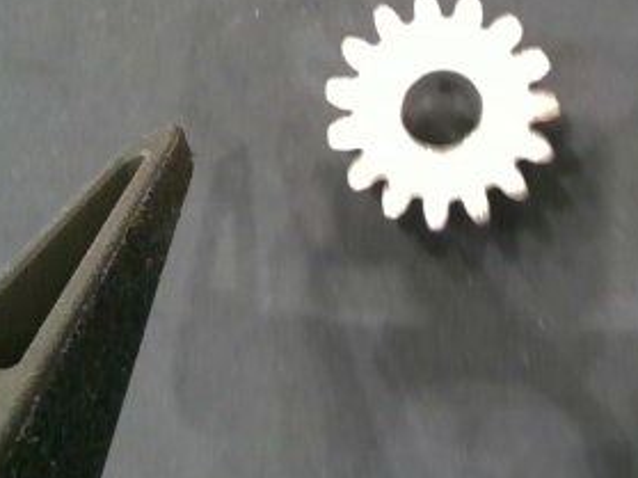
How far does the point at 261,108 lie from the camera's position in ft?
0.529

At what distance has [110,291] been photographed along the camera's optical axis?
99mm

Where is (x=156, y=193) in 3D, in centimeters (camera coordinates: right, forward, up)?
(-2.4, 11.5, 0.7)

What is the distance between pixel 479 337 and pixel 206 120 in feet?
0.248

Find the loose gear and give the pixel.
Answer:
[447,108]

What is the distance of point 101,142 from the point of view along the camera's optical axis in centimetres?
16.7

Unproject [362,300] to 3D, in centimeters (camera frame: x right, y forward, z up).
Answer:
(1.0, 16.4, -1.3)

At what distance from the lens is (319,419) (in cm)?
16.8

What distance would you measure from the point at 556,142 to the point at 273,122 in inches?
2.41

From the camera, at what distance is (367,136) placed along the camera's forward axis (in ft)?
0.445

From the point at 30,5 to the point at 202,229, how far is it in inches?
2.40

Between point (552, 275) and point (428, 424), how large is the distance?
0.042 metres

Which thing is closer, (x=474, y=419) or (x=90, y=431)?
(x=90, y=431)

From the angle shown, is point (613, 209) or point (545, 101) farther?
point (613, 209)

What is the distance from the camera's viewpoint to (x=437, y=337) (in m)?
0.162

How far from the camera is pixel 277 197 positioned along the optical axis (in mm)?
163

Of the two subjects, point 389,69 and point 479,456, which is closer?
point 389,69

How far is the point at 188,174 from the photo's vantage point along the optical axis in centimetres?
13.6
